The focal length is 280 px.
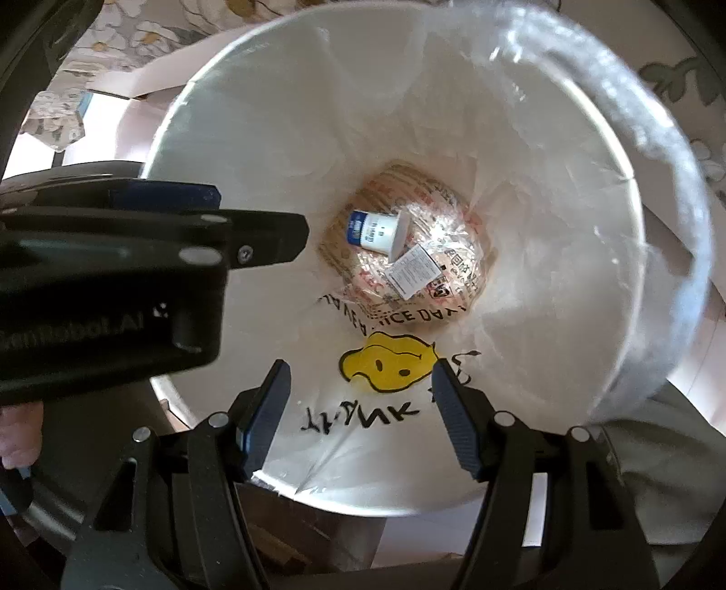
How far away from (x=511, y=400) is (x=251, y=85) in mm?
216

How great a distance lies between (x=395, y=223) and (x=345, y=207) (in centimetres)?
8.1

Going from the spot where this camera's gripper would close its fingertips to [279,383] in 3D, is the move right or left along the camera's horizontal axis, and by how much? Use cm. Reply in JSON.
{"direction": "left", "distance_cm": 3.3}

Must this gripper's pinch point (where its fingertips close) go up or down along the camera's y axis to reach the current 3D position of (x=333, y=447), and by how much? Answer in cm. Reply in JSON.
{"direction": "down", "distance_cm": 6.0}

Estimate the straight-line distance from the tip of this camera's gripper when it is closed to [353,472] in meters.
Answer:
0.07

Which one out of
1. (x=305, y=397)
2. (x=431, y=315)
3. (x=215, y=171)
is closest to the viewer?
(x=215, y=171)

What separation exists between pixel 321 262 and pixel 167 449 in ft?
0.93

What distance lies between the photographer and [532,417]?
9.6 cm

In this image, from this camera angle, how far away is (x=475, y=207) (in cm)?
24.4

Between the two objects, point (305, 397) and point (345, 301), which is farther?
point (345, 301)

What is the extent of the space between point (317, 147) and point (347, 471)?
0.783 feet

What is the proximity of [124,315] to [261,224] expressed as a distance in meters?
0.06

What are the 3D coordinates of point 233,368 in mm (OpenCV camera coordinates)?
(-84, 47, 170)

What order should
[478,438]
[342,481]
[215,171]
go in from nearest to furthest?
1. [478,438]
2. [342,481]
3. [215,171]

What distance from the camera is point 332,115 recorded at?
6.44 inches

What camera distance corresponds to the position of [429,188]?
0.32 meters

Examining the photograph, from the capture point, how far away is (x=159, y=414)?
0.530 ft

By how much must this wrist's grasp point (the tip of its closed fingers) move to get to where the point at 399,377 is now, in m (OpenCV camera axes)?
(0.034, 0.033, 0.106)

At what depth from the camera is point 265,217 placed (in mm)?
81

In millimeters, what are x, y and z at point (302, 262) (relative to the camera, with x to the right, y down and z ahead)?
(-60, -38, 293)

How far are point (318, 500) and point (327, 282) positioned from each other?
0.24m

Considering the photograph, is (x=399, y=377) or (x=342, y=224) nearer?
(x=399, y=377)

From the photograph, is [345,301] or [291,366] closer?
[291,366]

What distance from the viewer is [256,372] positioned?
0.592 feet

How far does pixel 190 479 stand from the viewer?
4.9 centimetres

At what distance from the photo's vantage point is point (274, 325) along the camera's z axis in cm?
22.0

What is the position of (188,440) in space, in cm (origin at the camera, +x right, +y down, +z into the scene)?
(-5.0, 4.2, 6.2)
